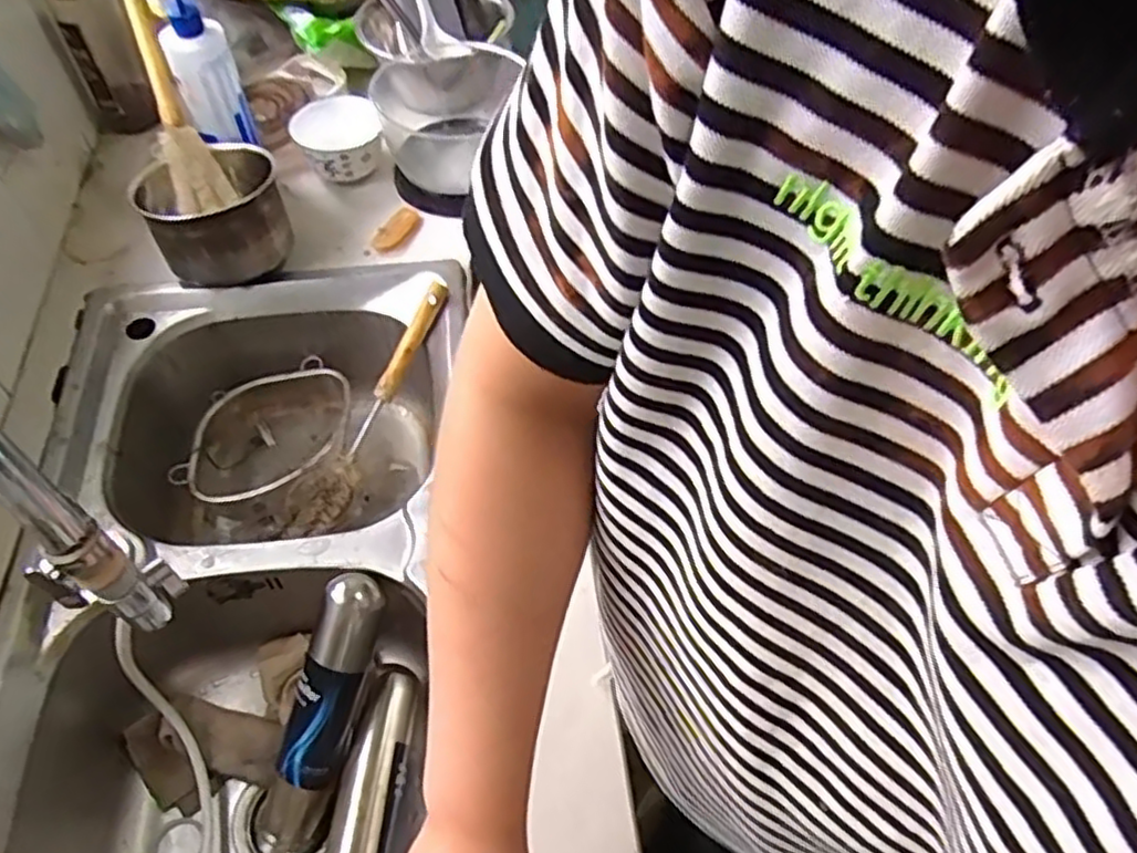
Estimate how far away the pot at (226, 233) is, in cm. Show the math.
Endpoints: (132, 204), (285, 204)
Actual size ≈ 16.3 cm
Size in pixels = 285 − 132 = 153 px
Focal length ≈ 760 px
Distance from the camera = focal length × actual size / size in pixels = 760 × 16.3 / 153 = 81.0 cm
